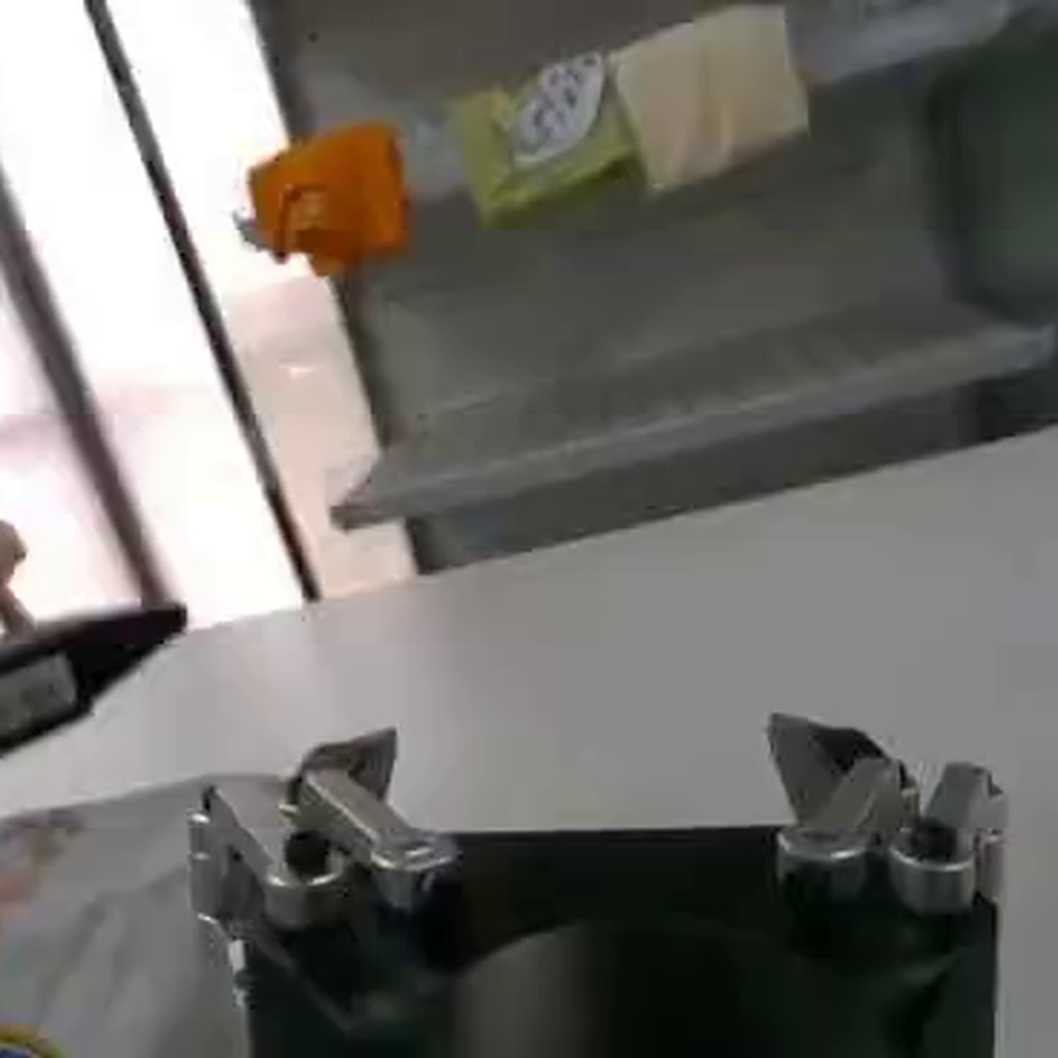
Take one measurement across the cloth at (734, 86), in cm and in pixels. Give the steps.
Real span ≈ 18.5 cm
Endpoints: (630, 122), (793, 66)
Apparent span = sqrt((793 - 630)^2 + (122 - 66)^2) = 172 px
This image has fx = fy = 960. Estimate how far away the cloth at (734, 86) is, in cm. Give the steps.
Distance = focal length * real span / apparent span = 960 * 18.5 / 172 = 103.3 cm
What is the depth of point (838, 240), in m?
1.430
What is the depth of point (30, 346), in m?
1.865
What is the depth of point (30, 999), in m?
0.345
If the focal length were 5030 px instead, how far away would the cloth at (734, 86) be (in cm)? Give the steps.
Distance = focal length * real span / apparent span = 5030 * 18.5 / 172 = 541.0 cm
